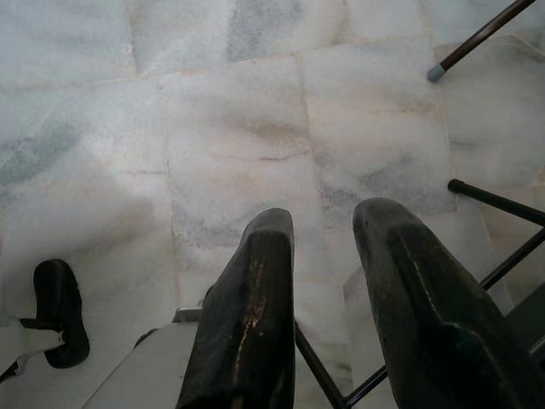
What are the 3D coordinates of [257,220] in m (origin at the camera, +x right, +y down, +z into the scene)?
(-0.004, 0.005, 0.090)

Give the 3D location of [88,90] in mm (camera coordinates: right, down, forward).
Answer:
(-355, -211, 669)

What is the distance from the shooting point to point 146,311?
64.6 cm

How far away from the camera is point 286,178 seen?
2.232 ft

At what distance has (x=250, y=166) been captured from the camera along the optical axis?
2.219 ft

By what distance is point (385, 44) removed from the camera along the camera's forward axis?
715mm

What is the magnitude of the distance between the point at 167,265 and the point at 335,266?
32.3cm

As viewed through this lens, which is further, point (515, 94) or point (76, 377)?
point (515, 94)

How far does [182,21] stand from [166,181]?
1.062 ft

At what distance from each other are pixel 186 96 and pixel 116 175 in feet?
0.673

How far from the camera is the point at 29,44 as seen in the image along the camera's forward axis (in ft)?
2.210

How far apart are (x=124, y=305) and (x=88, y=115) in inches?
14.55

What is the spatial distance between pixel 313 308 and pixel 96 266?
420 mm

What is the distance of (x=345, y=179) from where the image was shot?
27.12 inches

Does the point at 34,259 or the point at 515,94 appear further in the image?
the point at 515,94

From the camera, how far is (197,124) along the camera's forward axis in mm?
676

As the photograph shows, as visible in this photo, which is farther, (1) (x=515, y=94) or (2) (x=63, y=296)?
(1) (x=515, y=94)

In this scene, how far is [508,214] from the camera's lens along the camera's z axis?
2.327 feet

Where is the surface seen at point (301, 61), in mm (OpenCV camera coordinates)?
(61, -279, 699)

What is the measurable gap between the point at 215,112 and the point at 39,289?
455 mm

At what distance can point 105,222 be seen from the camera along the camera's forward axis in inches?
25.69
